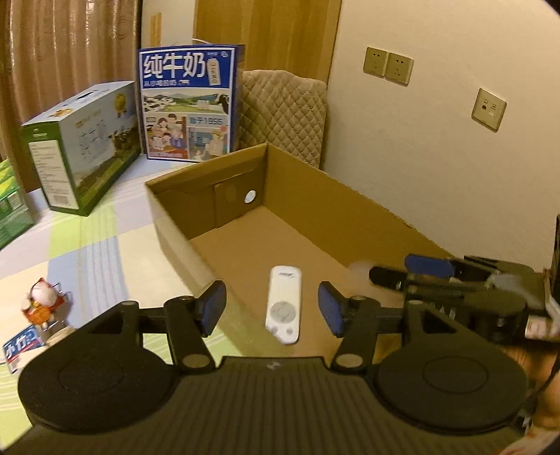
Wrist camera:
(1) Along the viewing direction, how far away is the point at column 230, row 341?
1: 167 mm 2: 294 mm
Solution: 2
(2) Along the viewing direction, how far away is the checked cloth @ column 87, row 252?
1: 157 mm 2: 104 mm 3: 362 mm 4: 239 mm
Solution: 3
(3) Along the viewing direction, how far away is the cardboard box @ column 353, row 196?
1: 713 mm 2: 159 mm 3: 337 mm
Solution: 3
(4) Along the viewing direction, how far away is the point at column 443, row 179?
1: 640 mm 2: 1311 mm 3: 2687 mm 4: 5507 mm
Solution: 1
